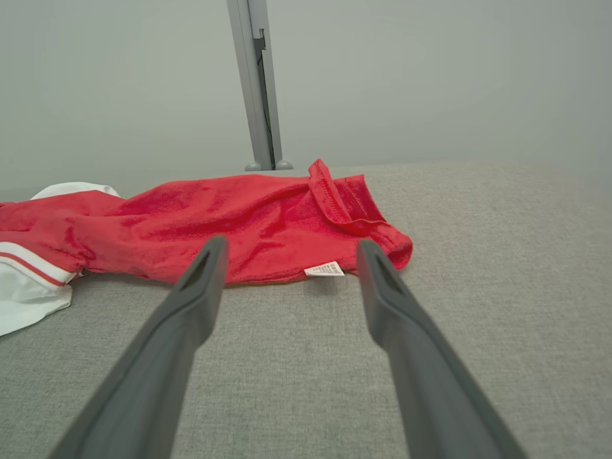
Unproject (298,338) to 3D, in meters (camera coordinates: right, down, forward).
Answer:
(-0.005, 0.072, 0.215)

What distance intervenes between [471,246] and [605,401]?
0.135 meters

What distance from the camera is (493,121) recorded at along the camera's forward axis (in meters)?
0.638

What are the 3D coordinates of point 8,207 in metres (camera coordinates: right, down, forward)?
(-0.284, -0.021, 0.294)

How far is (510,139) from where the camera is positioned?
656mm

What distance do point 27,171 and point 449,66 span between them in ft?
3.213

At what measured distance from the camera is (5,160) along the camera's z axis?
2.473ft

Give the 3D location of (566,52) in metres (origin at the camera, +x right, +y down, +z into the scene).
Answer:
(0.449, -0.306, 0.555)

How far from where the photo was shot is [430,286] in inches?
9.66

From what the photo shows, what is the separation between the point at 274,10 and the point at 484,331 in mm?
585

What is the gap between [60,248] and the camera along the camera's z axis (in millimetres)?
240

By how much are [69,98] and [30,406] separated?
69.3 centimetres

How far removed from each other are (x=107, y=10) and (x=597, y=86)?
89.4 cm

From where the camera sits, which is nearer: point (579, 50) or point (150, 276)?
point (150, 276)

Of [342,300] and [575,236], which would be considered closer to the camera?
[342,300]

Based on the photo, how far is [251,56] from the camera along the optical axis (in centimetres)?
60.4

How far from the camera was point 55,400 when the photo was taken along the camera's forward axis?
0.621 ft

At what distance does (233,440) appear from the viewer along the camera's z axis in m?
0.170

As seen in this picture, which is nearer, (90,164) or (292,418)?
(292,418)

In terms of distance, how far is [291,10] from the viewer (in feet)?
1.812

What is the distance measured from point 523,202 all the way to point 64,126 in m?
0.863

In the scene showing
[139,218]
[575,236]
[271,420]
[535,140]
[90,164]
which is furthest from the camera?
[90,164]

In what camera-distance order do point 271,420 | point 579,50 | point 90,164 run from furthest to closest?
point 90,164
point 579,50
point 271,420
